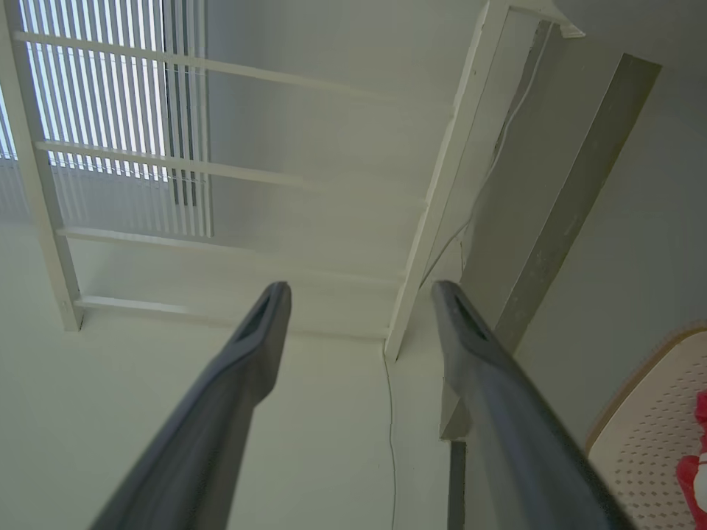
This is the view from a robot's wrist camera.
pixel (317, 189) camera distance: 75.1 cm
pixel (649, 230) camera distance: 52.2 cm
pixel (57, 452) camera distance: 81.0 cm
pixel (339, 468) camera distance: 91.8 cm
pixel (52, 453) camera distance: 80.8 cm
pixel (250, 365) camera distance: 7.7 cm
